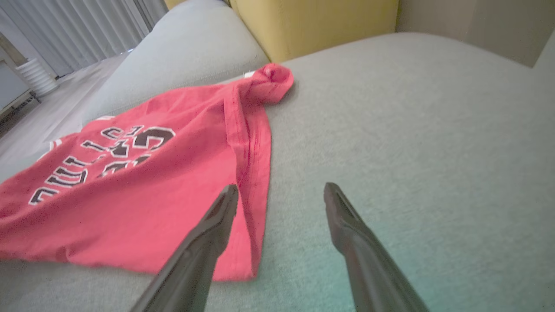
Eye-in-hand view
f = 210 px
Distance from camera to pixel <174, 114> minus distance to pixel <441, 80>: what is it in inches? 1.8
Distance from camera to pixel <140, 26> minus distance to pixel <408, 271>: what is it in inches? 106.1
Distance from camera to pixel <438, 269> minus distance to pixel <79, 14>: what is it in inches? -97.3
